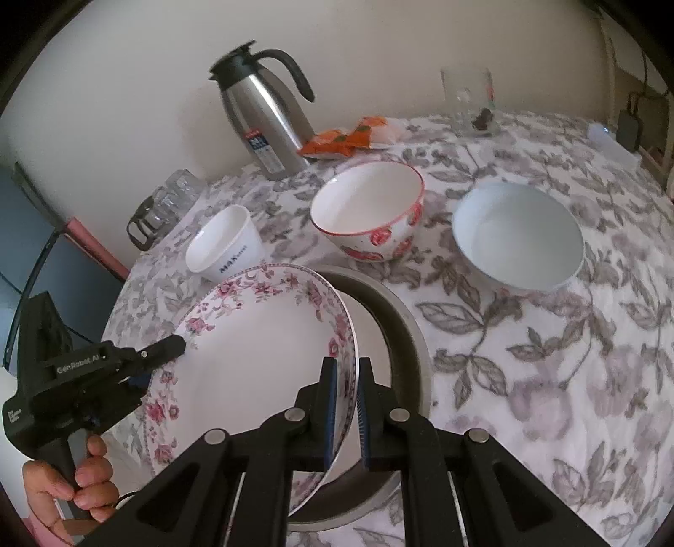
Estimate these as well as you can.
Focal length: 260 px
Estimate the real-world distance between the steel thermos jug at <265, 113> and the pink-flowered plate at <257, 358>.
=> 0.394 meters
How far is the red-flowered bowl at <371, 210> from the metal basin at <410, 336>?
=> 0.183 meters
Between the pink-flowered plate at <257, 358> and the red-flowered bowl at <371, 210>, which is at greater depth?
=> the red-flowered bowl
